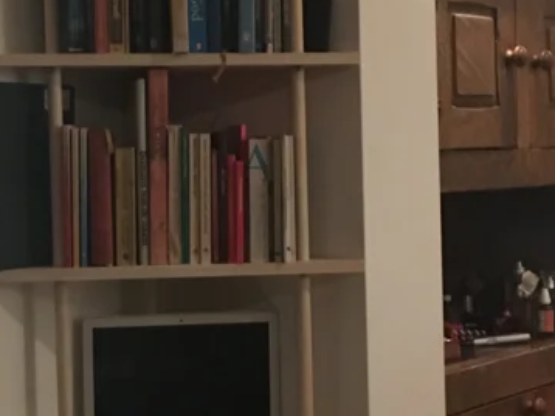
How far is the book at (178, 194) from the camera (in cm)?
188.4
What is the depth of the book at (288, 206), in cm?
191.6
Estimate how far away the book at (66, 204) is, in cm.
184.6
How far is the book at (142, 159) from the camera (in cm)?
187.3
